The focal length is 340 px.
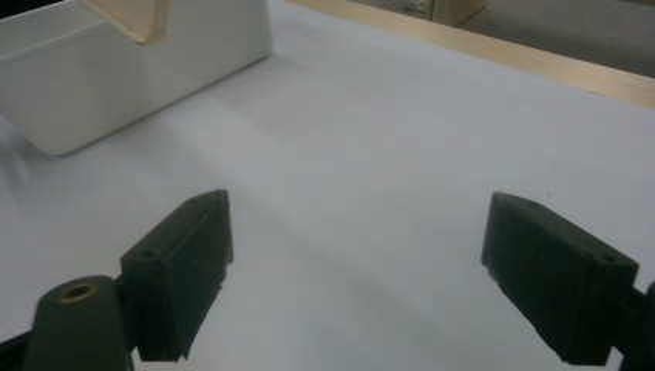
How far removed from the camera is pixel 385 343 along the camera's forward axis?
0.17 m

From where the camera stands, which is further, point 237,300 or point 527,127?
point 527,127

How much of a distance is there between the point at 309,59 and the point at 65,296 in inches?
14.44

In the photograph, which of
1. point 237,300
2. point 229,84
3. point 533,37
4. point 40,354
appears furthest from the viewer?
point 533,37

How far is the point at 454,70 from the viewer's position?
1.115ft

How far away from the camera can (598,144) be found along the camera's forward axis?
249 millimetres

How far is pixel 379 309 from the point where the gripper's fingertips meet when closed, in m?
0.10

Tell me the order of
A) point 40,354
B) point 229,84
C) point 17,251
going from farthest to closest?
point 229,84
point 17,251
point 40,354

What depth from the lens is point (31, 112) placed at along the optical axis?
10.67 inches

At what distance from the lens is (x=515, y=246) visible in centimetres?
8.1

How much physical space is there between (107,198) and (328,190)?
0.588 ft

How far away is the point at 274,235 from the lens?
0.755 feet

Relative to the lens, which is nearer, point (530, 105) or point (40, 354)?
point (40, 354)

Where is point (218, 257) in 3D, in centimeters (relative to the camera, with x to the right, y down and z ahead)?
(-2.8, 1.9, 8.6)

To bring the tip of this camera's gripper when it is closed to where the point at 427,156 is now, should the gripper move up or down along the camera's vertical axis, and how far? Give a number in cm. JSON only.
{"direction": "up", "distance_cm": 2.9}

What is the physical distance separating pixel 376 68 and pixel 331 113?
8.7 cm

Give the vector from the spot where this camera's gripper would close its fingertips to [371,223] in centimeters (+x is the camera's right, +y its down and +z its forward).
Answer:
(2.1, 1.9, 11.6)

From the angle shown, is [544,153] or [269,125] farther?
[269,125]

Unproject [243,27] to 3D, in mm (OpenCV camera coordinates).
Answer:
(-89, -169, 358)

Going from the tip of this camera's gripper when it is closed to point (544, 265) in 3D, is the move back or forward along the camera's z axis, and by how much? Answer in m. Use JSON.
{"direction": "back", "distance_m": 0.040}

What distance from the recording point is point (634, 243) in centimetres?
19.4

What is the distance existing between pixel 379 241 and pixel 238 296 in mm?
93

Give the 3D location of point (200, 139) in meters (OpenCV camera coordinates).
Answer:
(-0.117, -0.042, 0.308)

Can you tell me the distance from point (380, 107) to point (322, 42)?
5.97 inches

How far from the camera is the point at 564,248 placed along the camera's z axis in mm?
68

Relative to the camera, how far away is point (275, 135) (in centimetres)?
30.2
